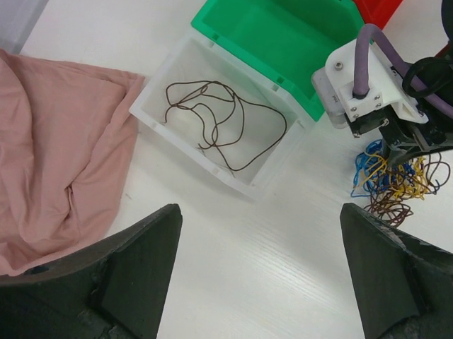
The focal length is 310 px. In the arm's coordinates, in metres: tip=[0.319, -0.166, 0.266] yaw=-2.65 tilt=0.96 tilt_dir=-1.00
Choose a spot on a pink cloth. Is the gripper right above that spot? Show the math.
Pink cloth: at (47, 123)
Spot straight below the gripper: (286, 198)
Error right in the image ≈ -0.332 m
Error up in the image ≈ 0.109 m
Image right, in the arm's axes = (cos(yaw), sin(yaw)) = (cos(-2.65), sin(-2.65)) = (-0.882, -0.472)
Image up, in the arm's axes = (-sin(yaw), cos(yaw)) = (0.472, -0.882)
Move = error right × image right + error up × image up = -0.332 × (-0.882, -0.472) + 0.109 × (0.472, -0.882) = (0.344, 0.061) m
New position = tip + move = (0.319, -0.166) + (0.344, 0.061) = (0.663, -0.105) m
Length of the move = √(0.344² + 0.061²) = 0.349 m
Lined up (within 0.02 m)? 0.349 ≥ 0.02, so no
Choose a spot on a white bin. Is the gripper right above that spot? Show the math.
White bin: at (199, 61)
Spot straight below the gripper: (286, 198)
Error right in the image ≈ -0.102 m
Error up in the image ≈ 0.172 m
Image right, in the arm's axes = (cos(yaw), sin(yaw)) = (cos(-2.65), sin(-2.65)) = (-0.882, -0.472)
Image up, in the arm's axes = (-sin(yaw), cos(yaw)) = (0.472, -0.882)
Move = error right × image right + error up × image up = -0.102 × (-0.882, -0.472) + 0.172 × (0.472, -0.882) = (0.171, -0.104) m
New position = tip + move = (0.319, -0.166) + (0.171, -0.104) = (0.490, -0.270) m
Length of the move = √(0.171² + (-0.104)²) = 0.200 m
Lined up (within 0.02 m)? 0.200 ≥ 0.02, so no
